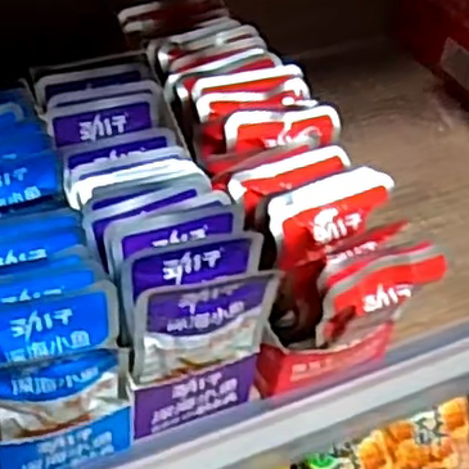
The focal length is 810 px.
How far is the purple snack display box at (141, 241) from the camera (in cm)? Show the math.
Opposite edges: (104, 59), (208, 414)
Real size ~ 21.0 cm
Size in the image = sqrt((208 - 104)**2 + (414 - 59)**2) = 370 px
Depth = focal length * real size / size in the image = 810 * 21.0 / 370 = 46.0 cm
